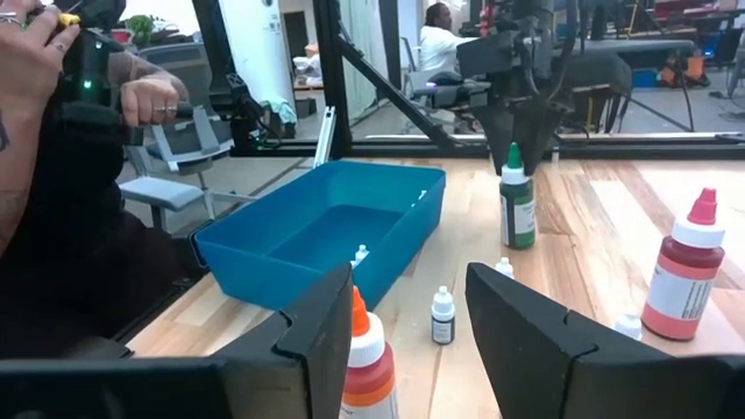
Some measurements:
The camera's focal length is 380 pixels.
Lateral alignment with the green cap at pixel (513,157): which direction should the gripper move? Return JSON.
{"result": "right"}
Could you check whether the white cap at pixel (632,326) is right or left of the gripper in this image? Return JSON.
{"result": "right"}
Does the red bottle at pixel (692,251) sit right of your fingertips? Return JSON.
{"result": true}
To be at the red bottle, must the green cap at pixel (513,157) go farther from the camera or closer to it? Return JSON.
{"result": "closer"}
